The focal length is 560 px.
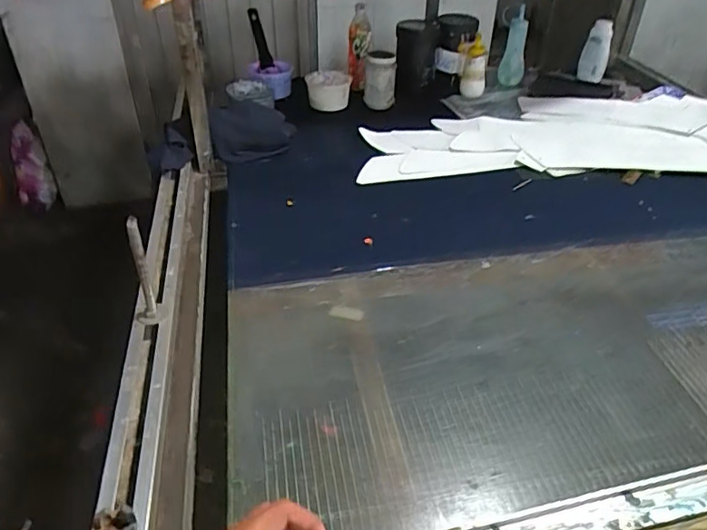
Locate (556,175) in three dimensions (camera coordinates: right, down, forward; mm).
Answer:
(429, -189, 1175)

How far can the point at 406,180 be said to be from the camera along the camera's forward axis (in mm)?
1164

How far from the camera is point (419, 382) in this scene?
69.8cm

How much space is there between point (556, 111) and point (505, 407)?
38.20 inches

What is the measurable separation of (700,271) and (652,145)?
457mm

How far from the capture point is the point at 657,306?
0.823 meters

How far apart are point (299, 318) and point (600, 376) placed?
0.408 metres

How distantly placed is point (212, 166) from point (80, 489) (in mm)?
1084

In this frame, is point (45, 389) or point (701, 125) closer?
point (701, 125)

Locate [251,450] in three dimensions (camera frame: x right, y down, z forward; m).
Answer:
(-0.113, 0.207, 0.620)

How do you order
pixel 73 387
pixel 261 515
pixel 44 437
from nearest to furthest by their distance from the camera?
pixel 261 515, pixel 44 437, pixel 73 387

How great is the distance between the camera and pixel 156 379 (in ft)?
2.190

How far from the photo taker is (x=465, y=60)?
4.990ft

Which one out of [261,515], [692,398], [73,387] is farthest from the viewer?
[73,387]

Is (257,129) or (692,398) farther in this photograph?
(257,129)

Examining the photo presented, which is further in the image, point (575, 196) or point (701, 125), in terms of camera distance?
point (701, 125)

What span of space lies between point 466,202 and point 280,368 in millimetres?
530

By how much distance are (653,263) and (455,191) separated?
1.256 feet

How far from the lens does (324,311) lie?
81.2 cm

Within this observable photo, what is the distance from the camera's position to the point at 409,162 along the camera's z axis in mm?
1196

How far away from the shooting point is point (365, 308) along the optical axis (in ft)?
2.677

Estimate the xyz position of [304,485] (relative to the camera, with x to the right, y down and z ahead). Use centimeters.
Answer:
(-5.2, 23.1, 58.6)

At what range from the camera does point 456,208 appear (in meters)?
1.054
